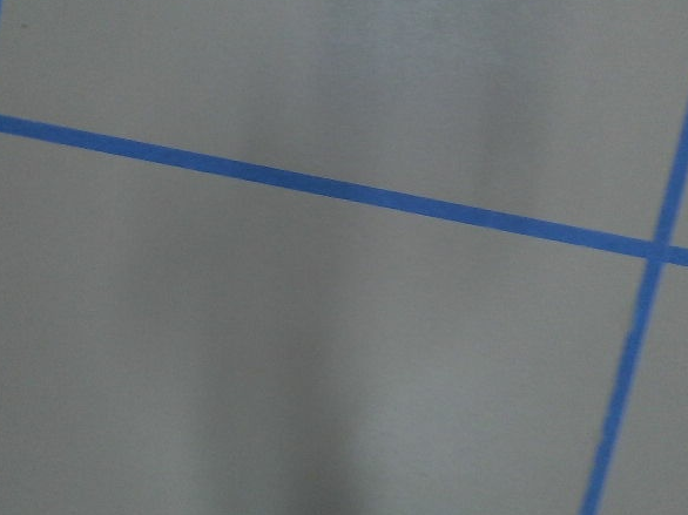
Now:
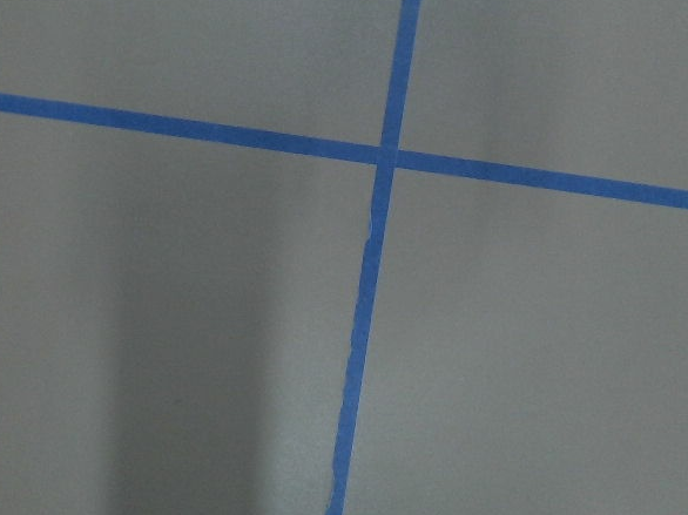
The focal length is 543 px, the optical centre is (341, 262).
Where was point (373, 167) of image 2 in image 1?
[641, 260]
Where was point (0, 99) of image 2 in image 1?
[282, 171]
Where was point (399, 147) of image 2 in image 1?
[672, 243]
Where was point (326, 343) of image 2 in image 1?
[579, 430]
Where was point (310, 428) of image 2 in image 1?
[554, 513]
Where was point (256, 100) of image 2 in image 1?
[533, 188]
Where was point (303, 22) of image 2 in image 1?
[587, 115]
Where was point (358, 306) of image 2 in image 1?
[615, 396]
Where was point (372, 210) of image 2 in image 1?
[638, 303]
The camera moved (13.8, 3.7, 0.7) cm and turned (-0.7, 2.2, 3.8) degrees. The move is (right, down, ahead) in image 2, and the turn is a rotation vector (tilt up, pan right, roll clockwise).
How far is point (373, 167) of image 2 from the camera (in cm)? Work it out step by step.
In image 1: (641, 260)
Lens distortion: small
With the camera's turn undone = (641, 260) rotated by (0.7, -2.2, -3.8) degrees = (613, 235)
Parallax in x = 613 - 373 = 240 px
Pixels from centre = 613 - 341 = 272 px
Depth = (focal length · move right - pixels from centre · move ahead) / parallax = (543 · 13.8 - 272 · 0.7) / 240 = (7493.4 - 190.4) / 240 = 7303 / 240 = 30.4 cm
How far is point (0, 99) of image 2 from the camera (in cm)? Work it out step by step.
In image 1: (282, 171)
Lens distortion: small
With the camera's turn undone = (282, 171) rotated by (0.7, -2.2, -3.8) degrees = (254, 169)
Parallax in x = 254 - 0 = 254 px
Pixels from centre = 254 - 341 = -87 px
Depth = (focal length · move right - pixels from centre · move ahead) / parallax = (543 · 13.8 - (-87) · 0.7) / 254 = (7493.4 - (-60.9)) / 254 = 7554.3 / 254 = 29.7 cm
